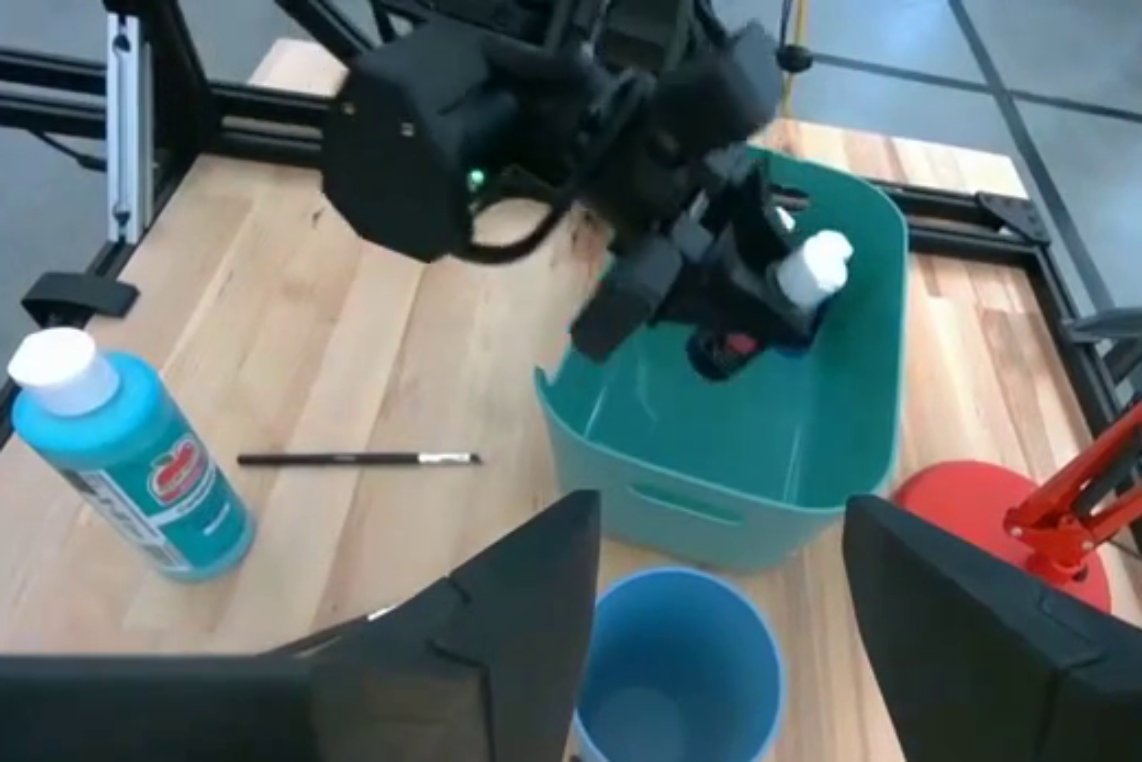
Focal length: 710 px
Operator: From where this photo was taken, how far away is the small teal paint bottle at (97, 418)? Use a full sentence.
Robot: The z-distance from the camera to the small teal paint bottle at (97, 418) is 277 mm.
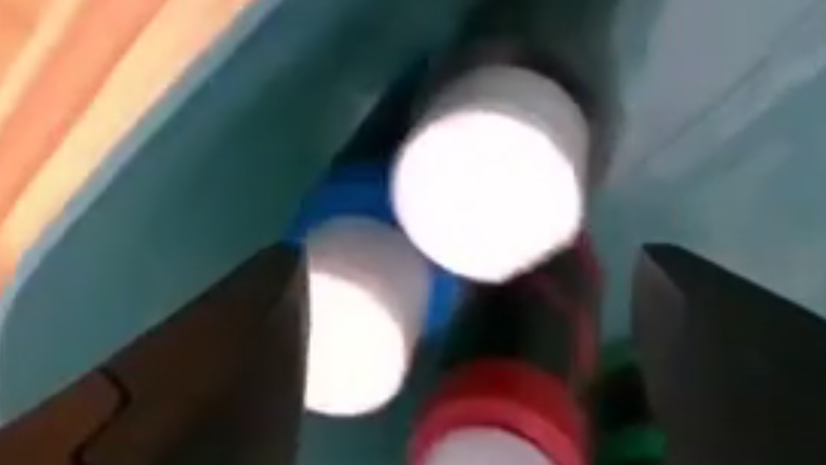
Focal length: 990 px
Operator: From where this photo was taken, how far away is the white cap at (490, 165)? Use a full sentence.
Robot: The z-distance from the camera to the white cap at (490, 165) is 131 mm.
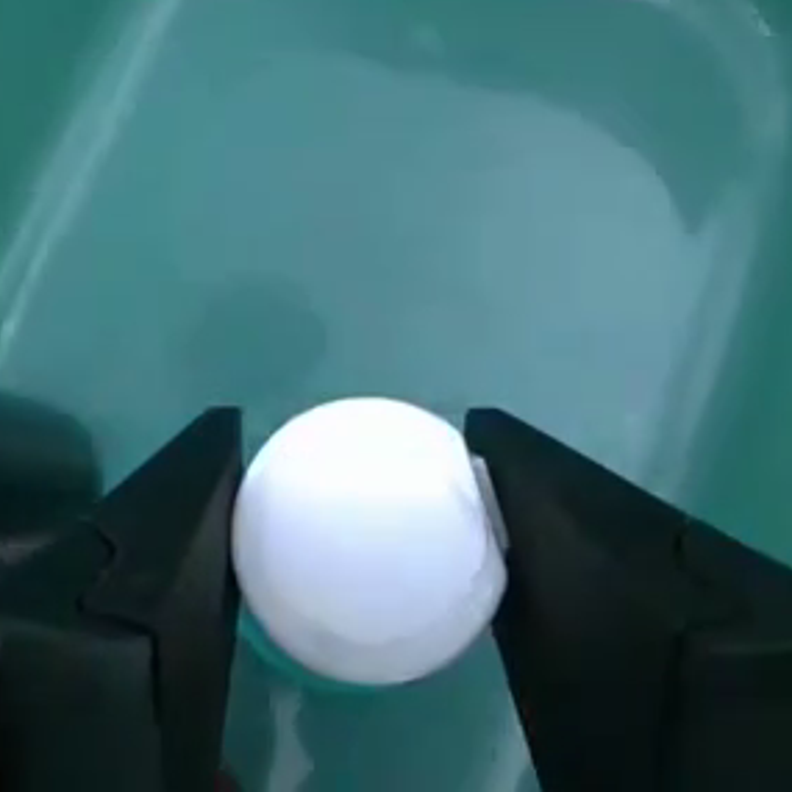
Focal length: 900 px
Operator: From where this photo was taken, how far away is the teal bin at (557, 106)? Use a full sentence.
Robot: The z-distance from the camera to the teal bin at (557, 106) is 195 mm.
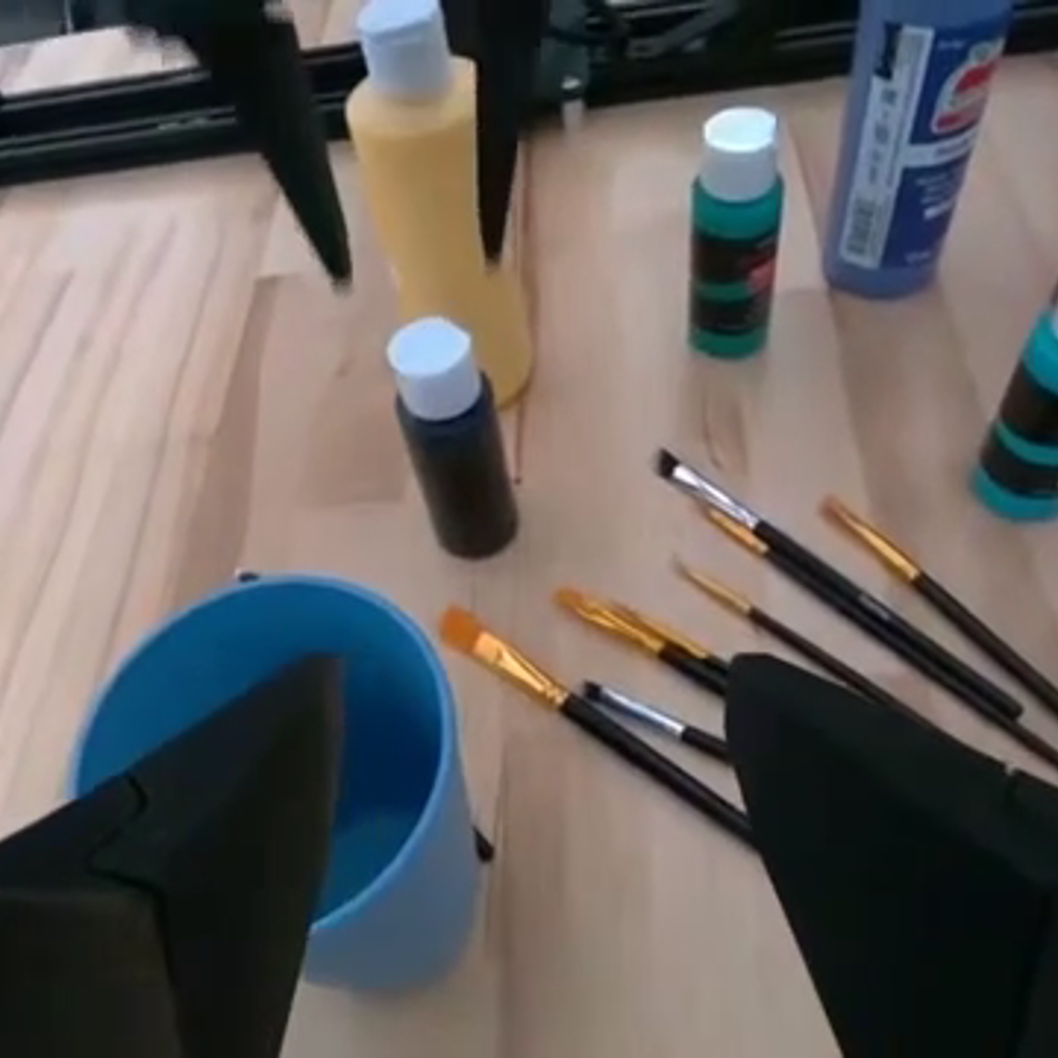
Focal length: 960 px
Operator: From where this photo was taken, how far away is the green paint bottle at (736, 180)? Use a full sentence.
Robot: The z-distance from the camera to the green paint bottle at (736, 180) is 342 mm.
